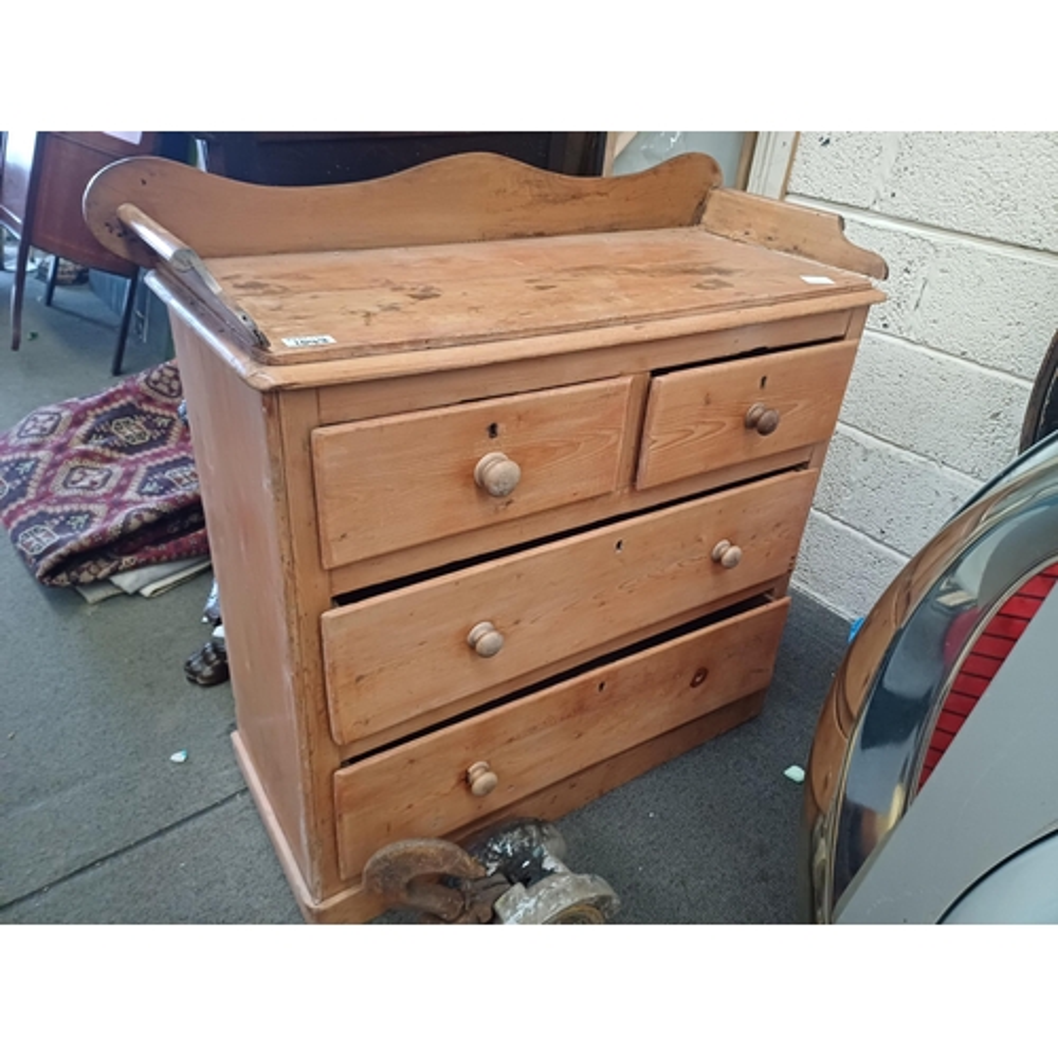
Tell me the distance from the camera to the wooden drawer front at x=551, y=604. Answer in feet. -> 5.3 ft
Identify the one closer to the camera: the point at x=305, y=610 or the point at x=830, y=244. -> the point at x=305, y=610
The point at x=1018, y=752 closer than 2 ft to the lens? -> no
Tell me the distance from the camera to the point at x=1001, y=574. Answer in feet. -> 4.0 ft
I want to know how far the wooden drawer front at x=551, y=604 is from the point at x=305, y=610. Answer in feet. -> 1.2 ft
